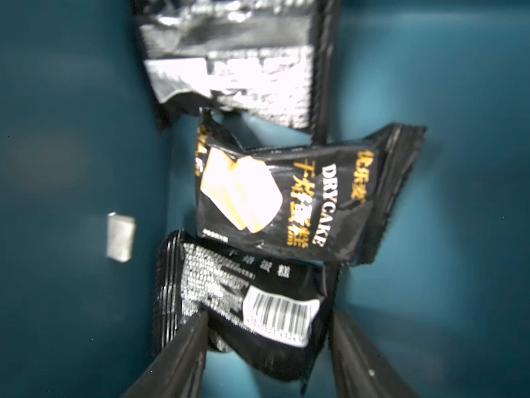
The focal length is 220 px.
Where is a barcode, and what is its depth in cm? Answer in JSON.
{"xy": [276, 316], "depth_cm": 8.4}
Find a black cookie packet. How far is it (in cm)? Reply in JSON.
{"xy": [303, 203], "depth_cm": 8.2}
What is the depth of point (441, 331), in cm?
9.6
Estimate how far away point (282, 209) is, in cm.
8.4
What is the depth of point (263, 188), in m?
0.083
